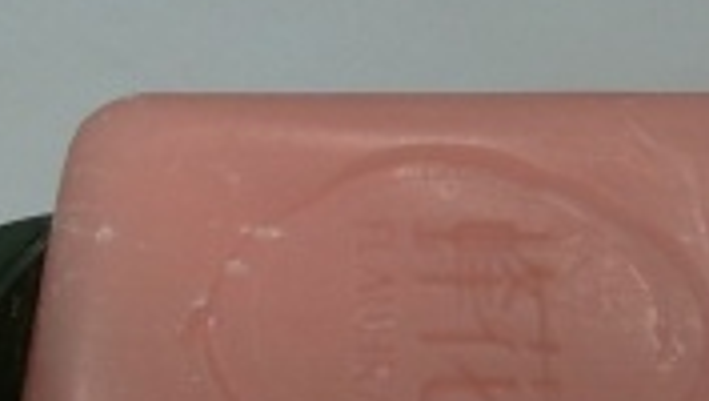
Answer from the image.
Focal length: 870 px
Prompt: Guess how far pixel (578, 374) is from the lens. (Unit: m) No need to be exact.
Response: 0.07

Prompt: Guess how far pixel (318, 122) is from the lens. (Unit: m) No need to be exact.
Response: 0.08

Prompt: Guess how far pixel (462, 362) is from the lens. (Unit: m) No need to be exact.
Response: 0.07

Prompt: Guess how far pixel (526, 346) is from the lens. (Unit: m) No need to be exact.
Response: 0.07

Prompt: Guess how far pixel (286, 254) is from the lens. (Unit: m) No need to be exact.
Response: 0.08

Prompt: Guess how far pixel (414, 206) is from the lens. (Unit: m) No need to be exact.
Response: 0.08

